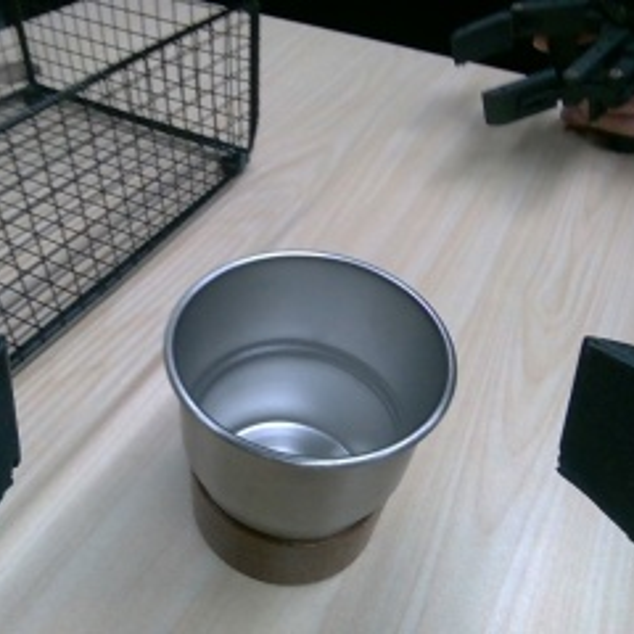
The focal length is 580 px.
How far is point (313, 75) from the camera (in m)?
0.494
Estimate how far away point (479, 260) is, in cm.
31.9
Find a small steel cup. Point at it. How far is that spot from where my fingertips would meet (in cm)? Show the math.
Where the fingertips would meet: at (286, 355), depth ≈ 11.4 cm
Small steel cup: at (310, 352), depth ≈ 21.1 cm
Ahead = object depth - fingertip depth = 21.1 - 11.4 = 9.7 cm
Right of the fingertips ≈ 1.7 cm
Down from the fingertips ≈ 0.5 cm
Straight-line distance = √(ahead² + right² + down²) = √(9.7² + 1.7² + 0.5²) = 9.9 cm
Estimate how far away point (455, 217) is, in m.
0.347
